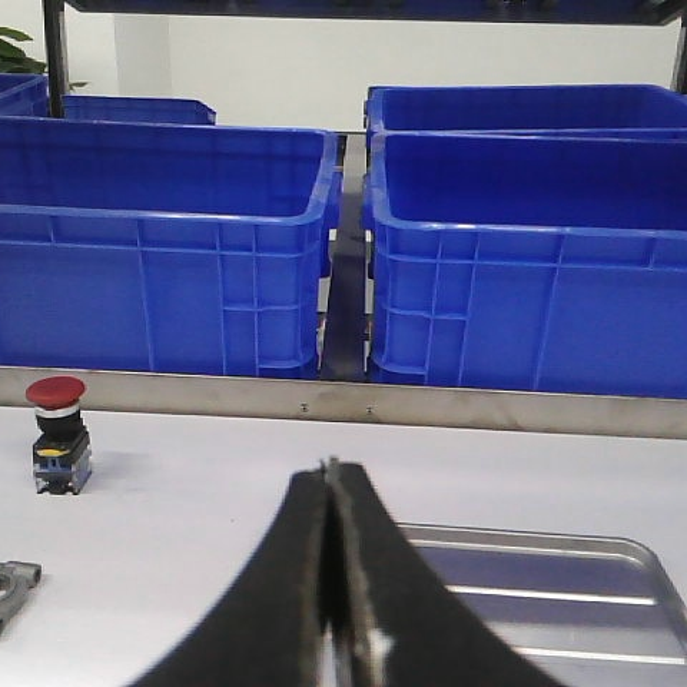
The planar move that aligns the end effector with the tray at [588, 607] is 149 mm right and 217 mm down.
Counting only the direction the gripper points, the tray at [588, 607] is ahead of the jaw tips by 222 mm.
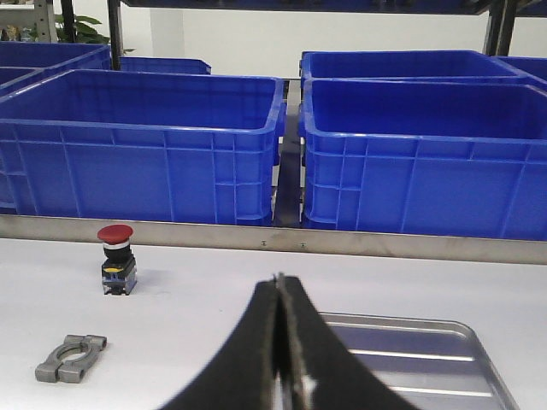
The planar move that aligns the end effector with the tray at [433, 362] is 149 mm right and 217 mm down.
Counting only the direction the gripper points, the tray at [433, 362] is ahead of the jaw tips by 222 mm.
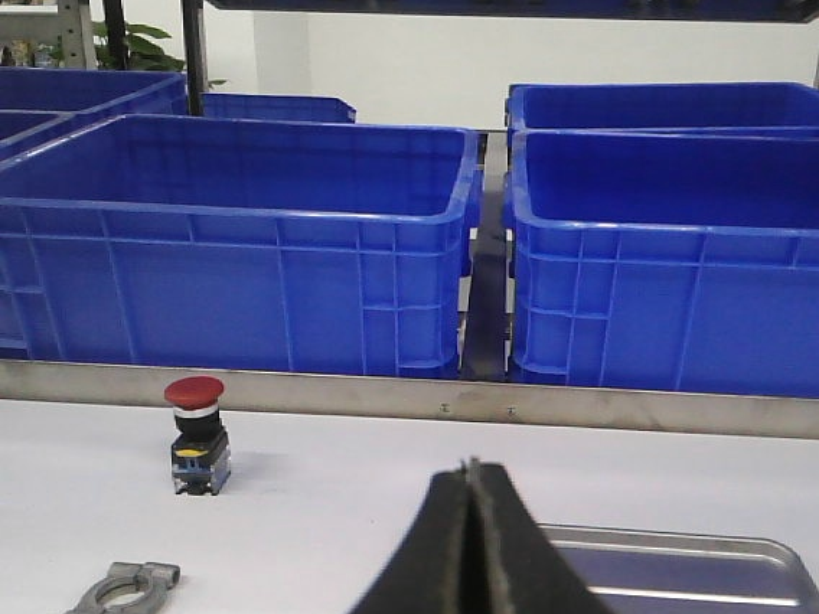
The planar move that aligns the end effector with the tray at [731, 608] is 149 mm right and 217 mm down.
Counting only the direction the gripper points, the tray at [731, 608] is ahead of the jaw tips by 223 mm.
